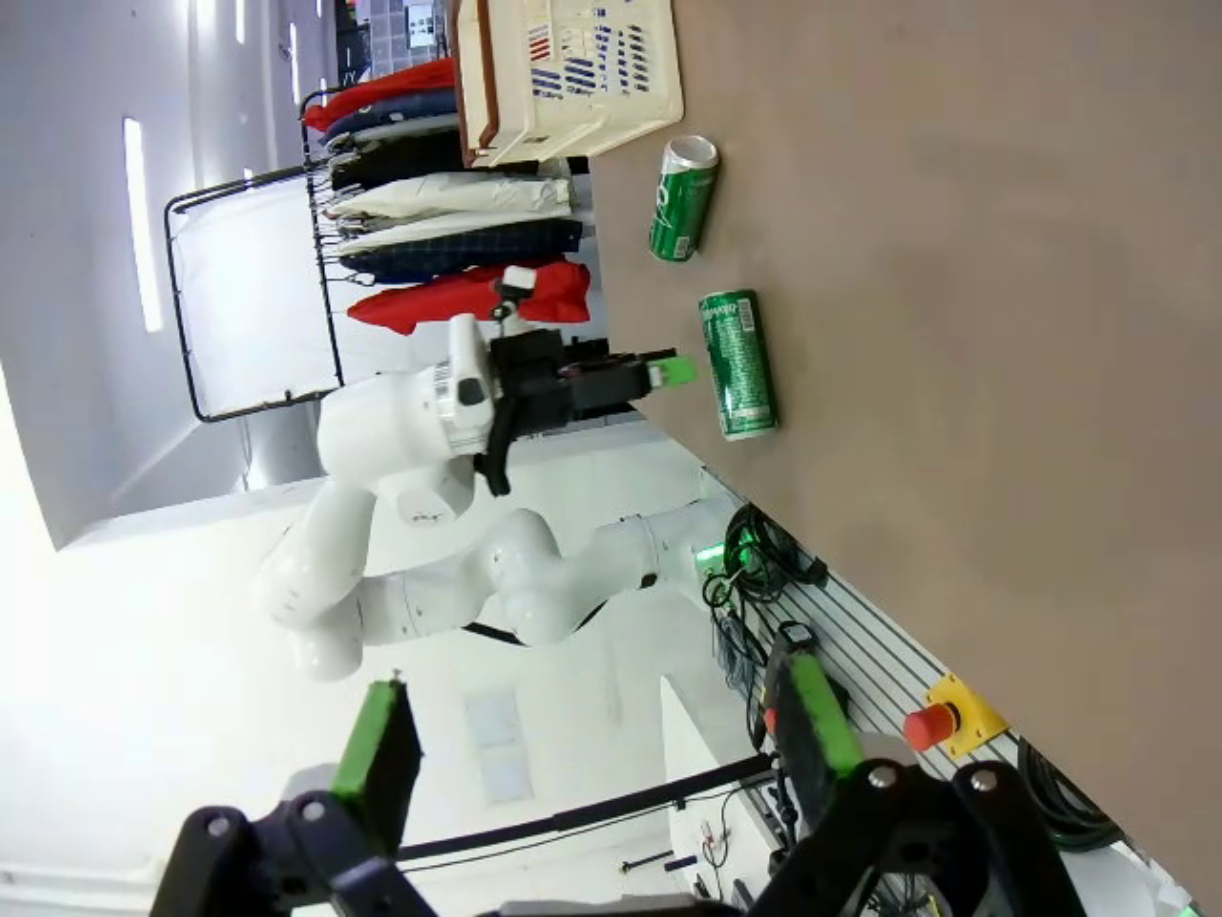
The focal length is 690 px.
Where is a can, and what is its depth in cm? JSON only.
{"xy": [690, 161], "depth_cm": 60.1}
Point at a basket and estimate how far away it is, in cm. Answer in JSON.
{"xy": [562, 77], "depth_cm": 61.7}
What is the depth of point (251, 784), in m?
2.114
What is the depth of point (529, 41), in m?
0.591
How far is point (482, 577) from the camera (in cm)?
99.3
